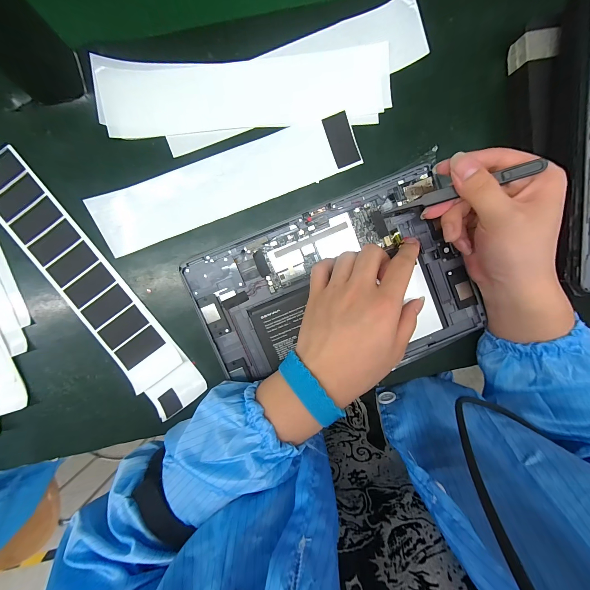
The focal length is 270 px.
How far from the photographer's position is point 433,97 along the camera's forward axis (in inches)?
10.69

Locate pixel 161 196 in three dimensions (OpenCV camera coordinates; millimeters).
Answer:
(-132, -97, 264)

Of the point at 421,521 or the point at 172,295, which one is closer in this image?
the point at 421,521

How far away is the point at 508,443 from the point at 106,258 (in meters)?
0.381

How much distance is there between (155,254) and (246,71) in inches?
7.87

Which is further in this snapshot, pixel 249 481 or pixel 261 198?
pixel 261 198

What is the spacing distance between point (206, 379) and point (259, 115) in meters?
0.274

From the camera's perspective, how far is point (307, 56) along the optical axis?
0.258 meters

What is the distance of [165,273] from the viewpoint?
0.274 meters

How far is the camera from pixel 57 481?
62.9 centimetres

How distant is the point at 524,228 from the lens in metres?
0.187

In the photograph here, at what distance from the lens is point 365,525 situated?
0.202 m

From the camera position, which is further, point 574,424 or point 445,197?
point 574,424

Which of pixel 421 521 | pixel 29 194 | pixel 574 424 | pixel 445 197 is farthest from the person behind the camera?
pixel 29 194

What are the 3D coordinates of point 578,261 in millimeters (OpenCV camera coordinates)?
(243, -29, 229)

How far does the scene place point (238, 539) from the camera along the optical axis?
17.3 centimetres

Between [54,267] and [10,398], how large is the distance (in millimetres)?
143

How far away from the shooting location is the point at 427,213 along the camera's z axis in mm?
229

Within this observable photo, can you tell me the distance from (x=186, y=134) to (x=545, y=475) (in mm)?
396

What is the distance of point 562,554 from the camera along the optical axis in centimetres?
14.5

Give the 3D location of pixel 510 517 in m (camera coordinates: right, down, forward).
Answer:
(0.136, 0.140, 0.168)

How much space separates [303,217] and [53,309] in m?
0.272

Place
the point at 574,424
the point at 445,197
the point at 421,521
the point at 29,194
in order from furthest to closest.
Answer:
the point at 29,194
the point at 574,424
the point at 445,197
the point at 421,521
